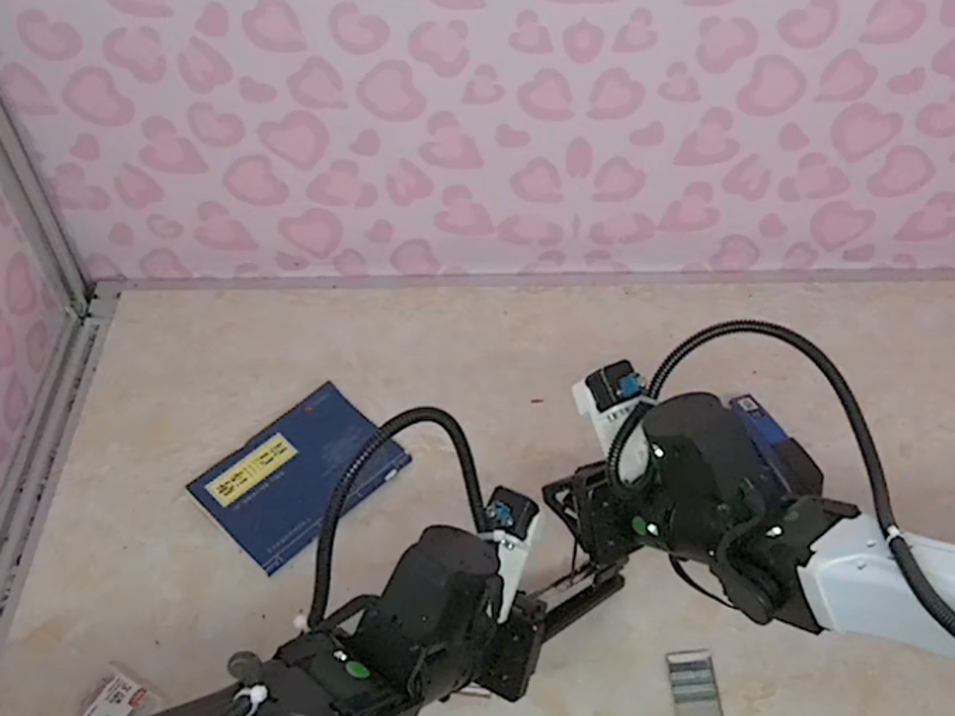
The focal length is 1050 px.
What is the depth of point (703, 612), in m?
0.960
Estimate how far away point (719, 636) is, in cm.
95.6
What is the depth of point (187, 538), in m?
1.013
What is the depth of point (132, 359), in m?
1.174
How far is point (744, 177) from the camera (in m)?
1.160
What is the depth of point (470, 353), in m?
1.168
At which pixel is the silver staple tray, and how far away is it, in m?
(694, 685), 0.915 m
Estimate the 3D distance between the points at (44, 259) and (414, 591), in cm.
75.8
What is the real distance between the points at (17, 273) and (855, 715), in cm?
96.1
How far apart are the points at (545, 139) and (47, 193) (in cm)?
54.7
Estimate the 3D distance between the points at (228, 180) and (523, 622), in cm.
63.9
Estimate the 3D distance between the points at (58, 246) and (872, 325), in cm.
92.9
